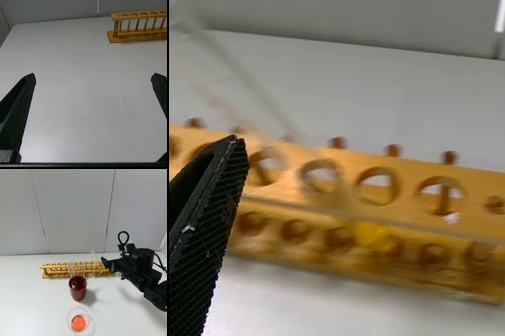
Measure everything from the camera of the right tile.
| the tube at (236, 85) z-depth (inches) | 15.9 |
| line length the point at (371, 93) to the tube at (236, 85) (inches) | 4.7 |
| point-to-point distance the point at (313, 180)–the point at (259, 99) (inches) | 7.2 |
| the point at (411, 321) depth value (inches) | 10.3 |
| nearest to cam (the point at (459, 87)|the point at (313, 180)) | point at (313, 180) |
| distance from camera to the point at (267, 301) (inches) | 11.1 |
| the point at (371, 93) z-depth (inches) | 14.8 |
